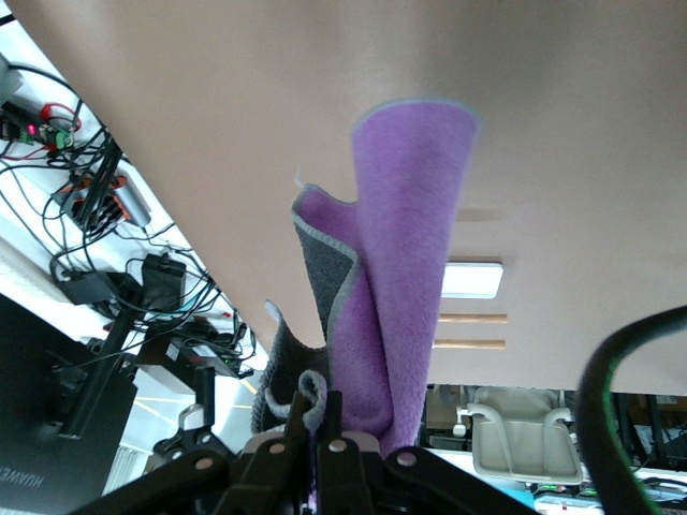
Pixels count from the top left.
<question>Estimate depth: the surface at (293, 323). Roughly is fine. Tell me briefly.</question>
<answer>92 cm or so.</answer>
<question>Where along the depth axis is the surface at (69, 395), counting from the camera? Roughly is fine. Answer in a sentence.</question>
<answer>The camera is 88 cm from the surface at (69, 395).</answer>
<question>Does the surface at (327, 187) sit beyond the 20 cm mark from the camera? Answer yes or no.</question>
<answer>yes</answer>
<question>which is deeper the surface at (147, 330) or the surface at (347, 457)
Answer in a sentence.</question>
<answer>That's the surface at (147, 330).</answer>
